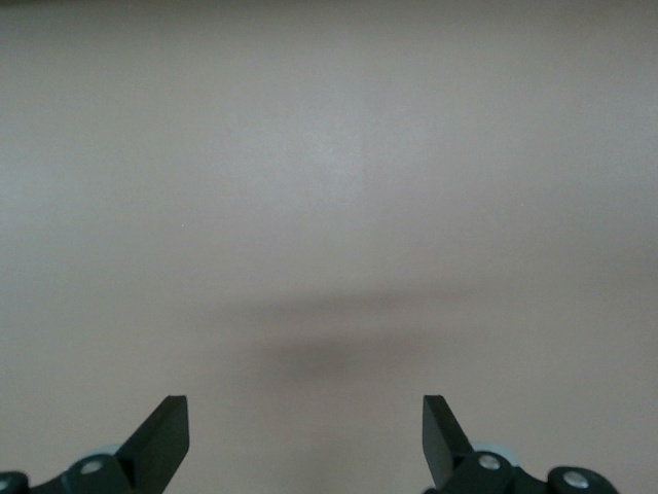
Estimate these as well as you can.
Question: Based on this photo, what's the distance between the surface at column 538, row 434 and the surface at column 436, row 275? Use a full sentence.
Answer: Taking depth into account, the surface at column 538, row 434 and the surface at column 436, row 275 are 11.7 inches apart.

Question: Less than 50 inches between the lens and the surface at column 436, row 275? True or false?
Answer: true

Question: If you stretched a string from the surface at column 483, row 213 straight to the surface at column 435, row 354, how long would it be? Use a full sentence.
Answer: The real-world distance between the surface at column 483, row 213 and the surface at column 435, row 354 is approximately 8.6 inches.

